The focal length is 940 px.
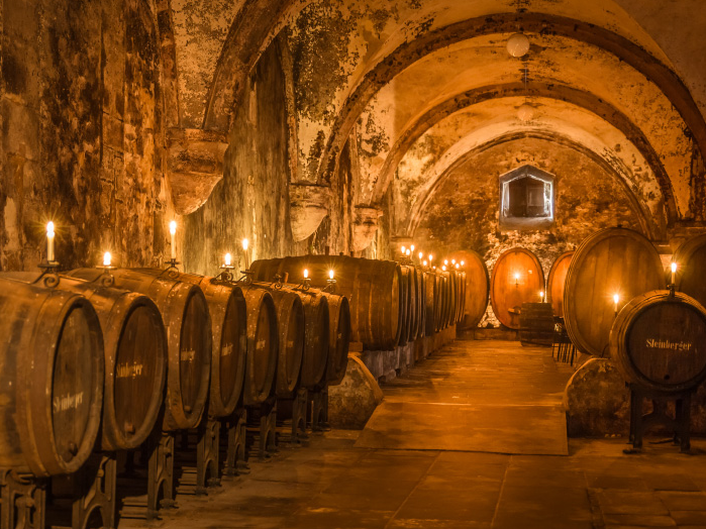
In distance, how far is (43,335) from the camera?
10.6 feet

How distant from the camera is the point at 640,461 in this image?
6447 mm

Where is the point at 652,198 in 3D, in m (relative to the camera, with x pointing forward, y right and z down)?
(21.23, 6.71, -1.48)

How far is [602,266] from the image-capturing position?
876cm

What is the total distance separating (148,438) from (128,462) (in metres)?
0.87

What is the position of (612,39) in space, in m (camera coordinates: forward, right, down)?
(13.46, 3.69, -3.20)

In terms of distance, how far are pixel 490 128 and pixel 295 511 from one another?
58.3ft

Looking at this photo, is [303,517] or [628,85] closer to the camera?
[303,517]

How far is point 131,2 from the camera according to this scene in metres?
7.52

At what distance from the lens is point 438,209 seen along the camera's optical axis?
76.4 ft

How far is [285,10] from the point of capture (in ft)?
28.0

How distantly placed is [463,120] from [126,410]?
56.2ft

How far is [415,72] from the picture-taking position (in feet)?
53.4

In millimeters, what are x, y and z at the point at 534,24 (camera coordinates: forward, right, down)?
(13849, 2667, -3522)

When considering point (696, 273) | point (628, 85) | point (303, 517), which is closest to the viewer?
point (303, 517)

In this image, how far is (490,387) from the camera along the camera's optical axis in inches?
402

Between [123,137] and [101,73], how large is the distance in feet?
1.90

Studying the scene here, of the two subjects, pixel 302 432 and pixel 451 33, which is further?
pixel 451 33

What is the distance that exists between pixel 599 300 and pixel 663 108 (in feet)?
29.7

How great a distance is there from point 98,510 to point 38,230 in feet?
6.22

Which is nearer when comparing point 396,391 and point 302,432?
point 302,432

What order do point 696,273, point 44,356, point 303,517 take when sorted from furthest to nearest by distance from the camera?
1. point 696,273
2. point 303,517
3. point 44,356

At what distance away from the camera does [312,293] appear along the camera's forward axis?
23.7 ft
